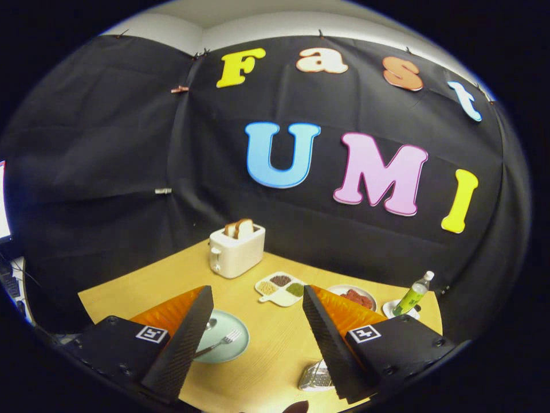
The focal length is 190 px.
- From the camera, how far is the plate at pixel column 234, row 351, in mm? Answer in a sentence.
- The distance from the camera to the plate at pixel column 234, row 351 is 299 millimetres.
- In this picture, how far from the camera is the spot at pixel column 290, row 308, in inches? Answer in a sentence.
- The camera sees the spot at pixel column 290, row 308 at a depth of 19 inches.
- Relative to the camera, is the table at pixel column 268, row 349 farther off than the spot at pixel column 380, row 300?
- nope
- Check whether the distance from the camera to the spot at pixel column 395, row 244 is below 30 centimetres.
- nope
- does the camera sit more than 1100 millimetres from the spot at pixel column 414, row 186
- nope
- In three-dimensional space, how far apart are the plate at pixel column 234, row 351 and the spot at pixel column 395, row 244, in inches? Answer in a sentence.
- As the crow flies, the plate at pixel column 234, row 351 to the spot at pixel column 395, row 244 is 27 inches.
